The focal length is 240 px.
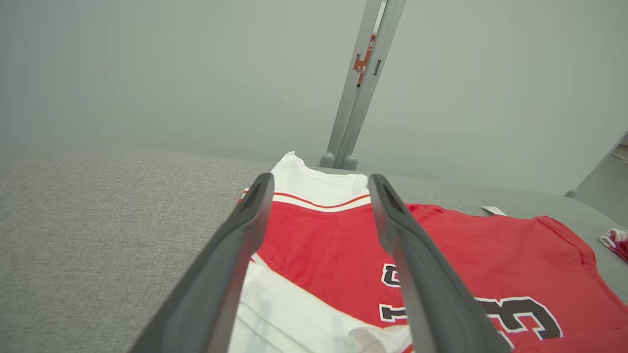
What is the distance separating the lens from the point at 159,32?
0.470 m

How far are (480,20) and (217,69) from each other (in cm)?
60.6

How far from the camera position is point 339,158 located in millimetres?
689

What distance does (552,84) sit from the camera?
633mm

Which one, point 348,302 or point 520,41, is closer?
point 348,302

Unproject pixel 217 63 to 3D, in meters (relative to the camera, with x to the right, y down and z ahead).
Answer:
(-0.208, -0.228, 0.515)

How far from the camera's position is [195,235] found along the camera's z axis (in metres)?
0.204

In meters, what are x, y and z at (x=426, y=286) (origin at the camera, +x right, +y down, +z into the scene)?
(0.030, 0.031, 0.061)

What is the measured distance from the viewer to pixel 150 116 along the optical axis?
55.7 cm

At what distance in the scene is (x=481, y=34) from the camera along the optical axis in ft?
1.784

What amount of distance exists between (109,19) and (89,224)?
0.473m

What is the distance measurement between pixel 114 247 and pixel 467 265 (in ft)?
1.015

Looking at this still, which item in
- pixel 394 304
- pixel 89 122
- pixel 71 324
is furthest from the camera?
pixel 89 122

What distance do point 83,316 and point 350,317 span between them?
0.557 feet

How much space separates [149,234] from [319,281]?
14.6 centimetres

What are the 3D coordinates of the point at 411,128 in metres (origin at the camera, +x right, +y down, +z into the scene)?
(0.272, -0.113, 0.659)

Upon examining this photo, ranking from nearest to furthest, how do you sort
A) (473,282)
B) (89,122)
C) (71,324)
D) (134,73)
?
(71,324), (473,282), (134,73), (89,122)

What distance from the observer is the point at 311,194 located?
27.4cm

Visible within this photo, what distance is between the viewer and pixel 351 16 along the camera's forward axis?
497 millimetres

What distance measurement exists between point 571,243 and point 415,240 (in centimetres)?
37.0

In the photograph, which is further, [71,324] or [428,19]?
[428,19]

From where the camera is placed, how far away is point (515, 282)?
22.0cm

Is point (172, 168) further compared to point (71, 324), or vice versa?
point (172, 168)
